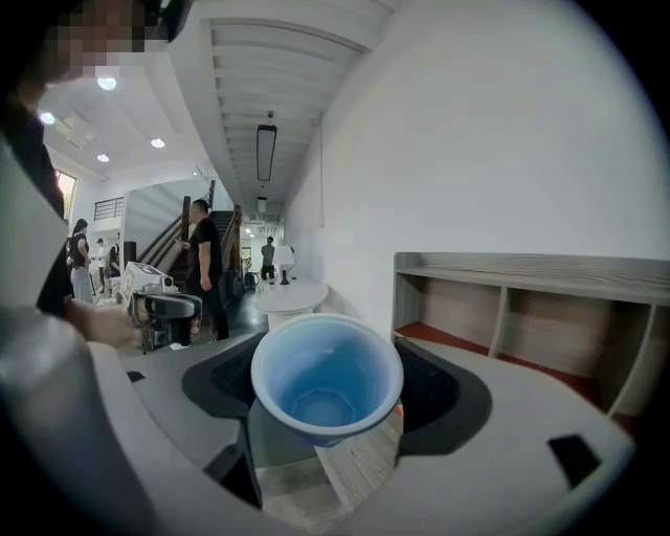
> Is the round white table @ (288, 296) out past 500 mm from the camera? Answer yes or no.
Yes.
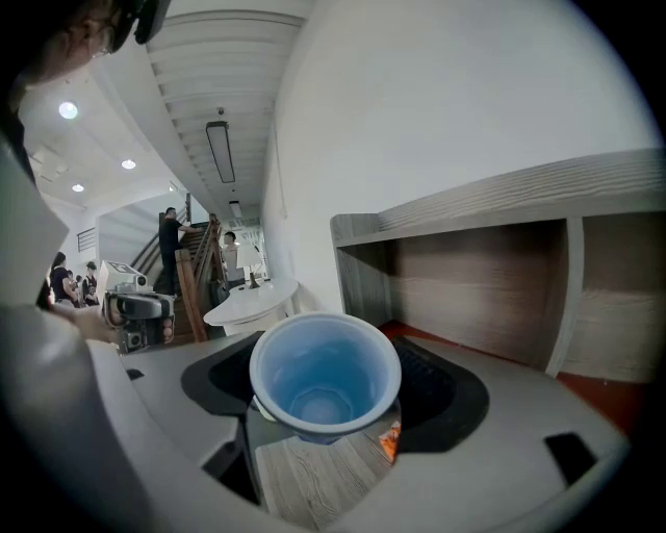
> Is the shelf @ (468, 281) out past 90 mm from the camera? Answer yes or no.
Yes.
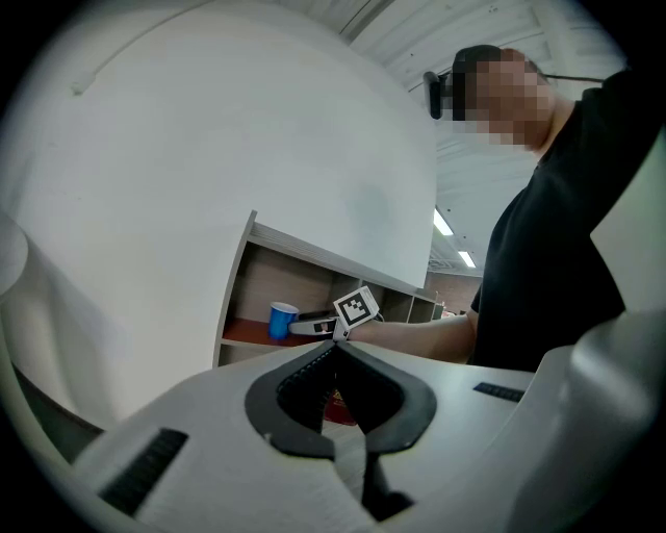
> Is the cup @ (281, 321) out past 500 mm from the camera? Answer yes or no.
No.
